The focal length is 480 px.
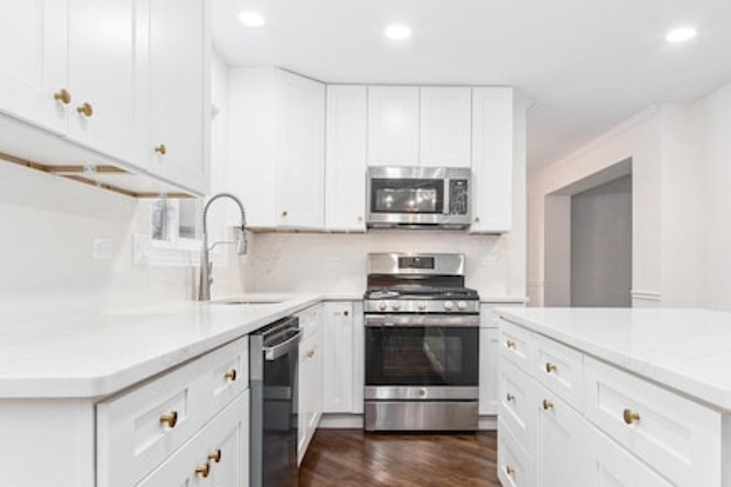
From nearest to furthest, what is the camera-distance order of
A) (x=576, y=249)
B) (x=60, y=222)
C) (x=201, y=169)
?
(x=60, y=222) → (x=201, y=169) → (x=576, y=249)

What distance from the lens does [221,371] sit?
1.30 meters

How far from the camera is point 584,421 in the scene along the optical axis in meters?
1.20

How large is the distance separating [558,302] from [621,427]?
6.46 m

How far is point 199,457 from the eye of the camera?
112 centimetres

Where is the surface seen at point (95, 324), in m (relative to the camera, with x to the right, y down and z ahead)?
(-0.81, 0.25, 1.50)

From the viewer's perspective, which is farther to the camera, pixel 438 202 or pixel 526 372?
pixel 438 202

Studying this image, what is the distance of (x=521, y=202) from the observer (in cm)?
380

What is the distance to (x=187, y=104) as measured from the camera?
1865 mm

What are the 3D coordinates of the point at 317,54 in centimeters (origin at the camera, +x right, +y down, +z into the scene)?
(-30, -121, 321)

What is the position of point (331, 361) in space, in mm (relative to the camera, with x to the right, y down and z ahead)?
(-229, 822, 3327)

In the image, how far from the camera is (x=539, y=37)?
291 cm

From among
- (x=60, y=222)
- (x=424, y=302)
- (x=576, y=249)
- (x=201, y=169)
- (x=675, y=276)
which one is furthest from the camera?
(x=576, y=249)

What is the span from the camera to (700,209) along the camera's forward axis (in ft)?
12.7

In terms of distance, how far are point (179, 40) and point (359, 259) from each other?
2.35m

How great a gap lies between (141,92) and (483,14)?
1.92 m

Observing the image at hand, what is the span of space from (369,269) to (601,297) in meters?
4.61

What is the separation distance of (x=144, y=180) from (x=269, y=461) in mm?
1060

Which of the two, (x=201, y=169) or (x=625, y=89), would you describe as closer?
(x=201, y=169)

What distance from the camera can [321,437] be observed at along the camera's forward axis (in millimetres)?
3144

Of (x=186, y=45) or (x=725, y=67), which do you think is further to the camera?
(x=725, y=67)

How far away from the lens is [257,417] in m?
1.55

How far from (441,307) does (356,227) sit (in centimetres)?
91
